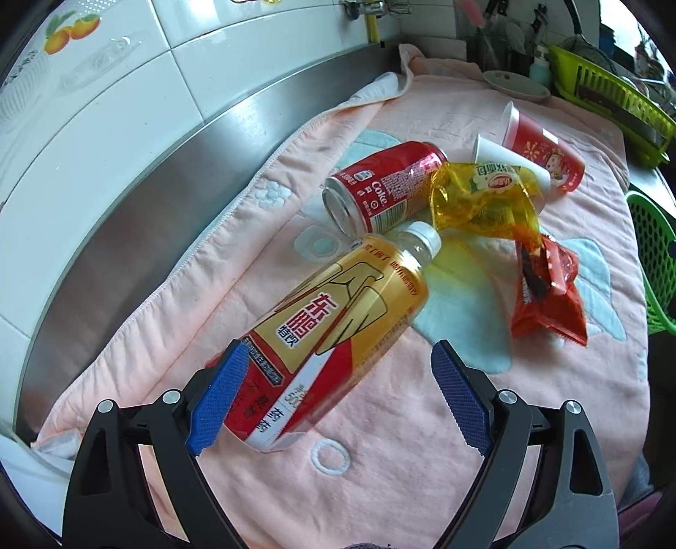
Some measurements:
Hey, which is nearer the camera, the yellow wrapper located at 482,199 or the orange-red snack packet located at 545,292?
The orange-red snack packet, I think.
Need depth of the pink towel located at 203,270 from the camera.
Somewhere near 230 millimeters.
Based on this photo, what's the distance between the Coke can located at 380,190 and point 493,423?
Roughly 171 millimeters in a straight line.
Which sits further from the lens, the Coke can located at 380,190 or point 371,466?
My answer is the Coke can located at 380,190.
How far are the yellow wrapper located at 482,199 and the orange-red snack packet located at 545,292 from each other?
Around 83 millimeters, point to point.
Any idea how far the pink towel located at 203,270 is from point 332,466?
Around 205 millimeters, point to point.
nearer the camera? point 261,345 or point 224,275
Point 261,345 is in front.
